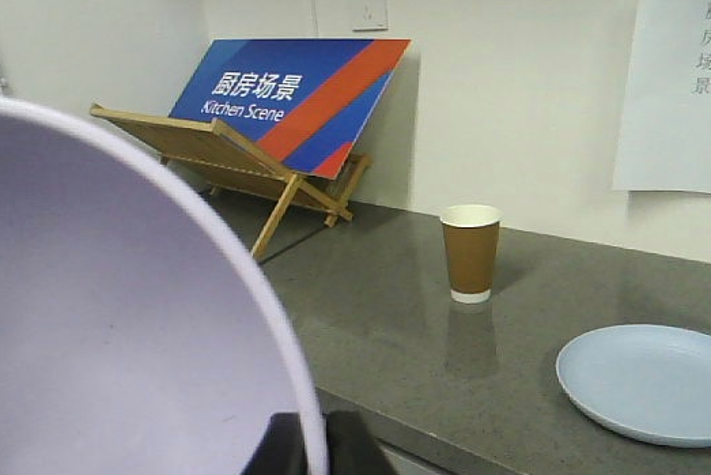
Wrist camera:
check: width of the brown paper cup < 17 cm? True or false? true
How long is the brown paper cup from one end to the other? About 14.7 cm.
